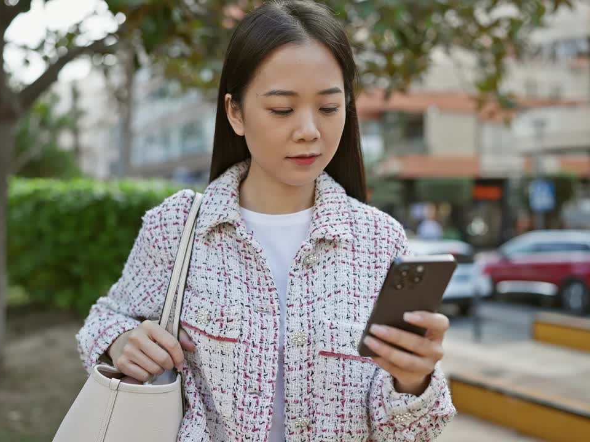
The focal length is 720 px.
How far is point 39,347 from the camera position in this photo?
7571 millimetres

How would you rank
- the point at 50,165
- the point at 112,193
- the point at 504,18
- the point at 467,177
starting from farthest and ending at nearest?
1. the point at 467,177
2. the point at 50,165
3. the point at 112,193
4. the point at 504,18

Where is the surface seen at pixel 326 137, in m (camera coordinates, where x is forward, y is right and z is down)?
(1.70, 0.07, -0.20)

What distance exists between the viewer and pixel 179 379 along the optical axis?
1657 millimetres

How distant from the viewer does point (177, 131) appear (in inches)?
1722

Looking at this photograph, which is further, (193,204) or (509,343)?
(509,343)

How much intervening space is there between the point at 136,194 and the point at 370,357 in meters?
7.30

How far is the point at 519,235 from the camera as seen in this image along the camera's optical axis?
36.1 metres

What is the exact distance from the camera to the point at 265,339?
5.47ft

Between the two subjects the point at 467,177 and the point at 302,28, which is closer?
the point at 302,28

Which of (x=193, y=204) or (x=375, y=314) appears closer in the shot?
(x=375, y=314)

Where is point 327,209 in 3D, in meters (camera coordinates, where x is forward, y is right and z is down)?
(1.80, 0.08, -0.03)

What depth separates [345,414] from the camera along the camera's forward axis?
165 centimetres

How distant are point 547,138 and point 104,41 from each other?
673 inches

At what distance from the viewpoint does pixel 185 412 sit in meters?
1.70

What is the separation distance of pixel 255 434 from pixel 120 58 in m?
6.12

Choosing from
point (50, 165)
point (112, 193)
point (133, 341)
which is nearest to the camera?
point (133, 341)

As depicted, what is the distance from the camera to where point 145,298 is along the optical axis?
5.94 feet

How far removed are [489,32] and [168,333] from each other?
5097mm

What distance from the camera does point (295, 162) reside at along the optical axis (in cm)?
171

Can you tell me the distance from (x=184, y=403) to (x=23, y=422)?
162 inches

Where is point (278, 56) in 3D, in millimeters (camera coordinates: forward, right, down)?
(1685, -40, -387)

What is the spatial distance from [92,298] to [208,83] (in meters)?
3.32
